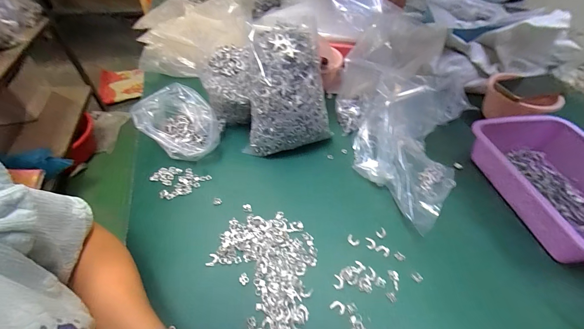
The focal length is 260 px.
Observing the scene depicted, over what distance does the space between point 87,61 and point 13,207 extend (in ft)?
7.939

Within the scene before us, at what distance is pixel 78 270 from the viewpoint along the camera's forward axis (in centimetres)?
29.3

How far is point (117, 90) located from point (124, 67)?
1.058 ft

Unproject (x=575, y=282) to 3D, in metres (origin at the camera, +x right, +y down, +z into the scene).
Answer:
(0.443, 0.184, 0.414)

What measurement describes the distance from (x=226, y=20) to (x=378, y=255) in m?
0.828

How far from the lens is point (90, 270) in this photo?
0.298 m

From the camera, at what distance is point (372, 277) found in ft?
1.305

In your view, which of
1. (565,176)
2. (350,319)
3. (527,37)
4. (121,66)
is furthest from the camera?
(121,66)

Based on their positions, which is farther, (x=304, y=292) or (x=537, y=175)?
(x=537, y=175)

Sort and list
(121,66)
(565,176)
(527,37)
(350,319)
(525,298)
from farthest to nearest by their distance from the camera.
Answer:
(121,66) → (527,37) → (565,176) → (525,298) → (350,319)

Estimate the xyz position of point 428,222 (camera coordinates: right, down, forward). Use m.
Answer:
(0.225, 0.095, 0.436)

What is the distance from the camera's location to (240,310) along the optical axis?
358mm

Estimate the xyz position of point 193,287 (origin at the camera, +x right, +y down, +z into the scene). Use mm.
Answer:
(-139, 174, 375)

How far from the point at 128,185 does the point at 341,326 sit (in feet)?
1.381

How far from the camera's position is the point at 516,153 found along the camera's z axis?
0.571 meters

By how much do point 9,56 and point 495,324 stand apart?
1.679 meters

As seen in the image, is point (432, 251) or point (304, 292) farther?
point (432, 251)

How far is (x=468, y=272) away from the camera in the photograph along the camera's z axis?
41.0 centimetres

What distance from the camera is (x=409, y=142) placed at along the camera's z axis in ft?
1.950

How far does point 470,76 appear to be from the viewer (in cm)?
69.9

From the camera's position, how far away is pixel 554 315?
38.1 centimetres

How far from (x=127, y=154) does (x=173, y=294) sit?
1335 millimetres
